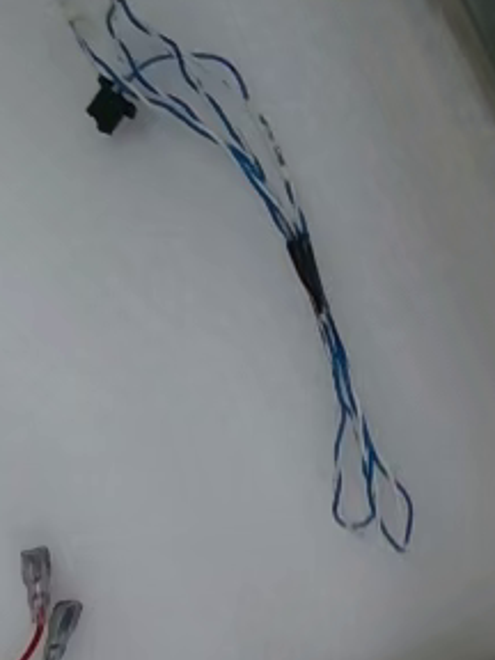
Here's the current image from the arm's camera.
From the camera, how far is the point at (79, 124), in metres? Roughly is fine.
0.23 m.

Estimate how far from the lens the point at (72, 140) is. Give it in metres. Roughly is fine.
0.23 m.

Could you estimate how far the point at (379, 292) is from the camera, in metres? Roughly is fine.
0.22 m.

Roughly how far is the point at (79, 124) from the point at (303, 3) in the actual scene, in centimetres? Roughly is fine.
6 cm.

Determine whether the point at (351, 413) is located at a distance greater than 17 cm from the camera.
Yes.

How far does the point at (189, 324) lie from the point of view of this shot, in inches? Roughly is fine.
9 in.

